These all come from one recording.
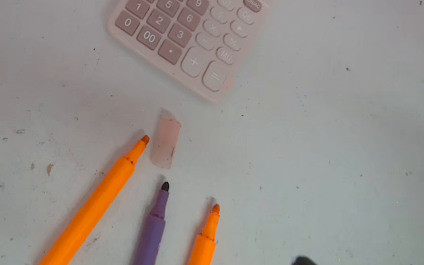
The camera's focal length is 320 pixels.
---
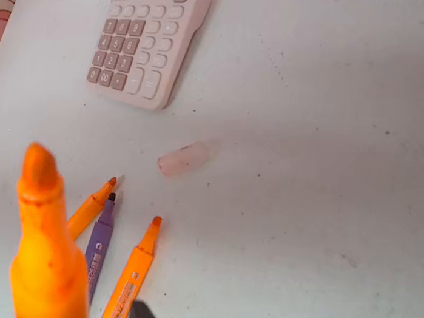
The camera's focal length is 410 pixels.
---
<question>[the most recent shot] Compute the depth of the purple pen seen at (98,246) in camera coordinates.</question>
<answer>34.1 cm</answer>
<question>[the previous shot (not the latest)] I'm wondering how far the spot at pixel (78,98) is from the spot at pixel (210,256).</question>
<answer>15.0 cm</answer>
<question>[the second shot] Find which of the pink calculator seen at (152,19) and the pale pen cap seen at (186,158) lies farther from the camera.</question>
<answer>the pink calculator</answer>
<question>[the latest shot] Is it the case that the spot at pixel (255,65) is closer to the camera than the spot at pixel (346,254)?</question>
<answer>no</answer>
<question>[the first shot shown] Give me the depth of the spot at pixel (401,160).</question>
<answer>37.0 cm</answer>
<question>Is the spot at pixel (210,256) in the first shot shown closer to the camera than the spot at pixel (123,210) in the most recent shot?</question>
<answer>yes</answer>
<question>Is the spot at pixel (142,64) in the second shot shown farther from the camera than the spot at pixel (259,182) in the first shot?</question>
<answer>yes</answer>
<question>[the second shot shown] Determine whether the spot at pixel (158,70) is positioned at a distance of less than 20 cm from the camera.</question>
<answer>no</answer>
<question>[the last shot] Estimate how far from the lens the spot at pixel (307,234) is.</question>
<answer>27.7 cm</answer>
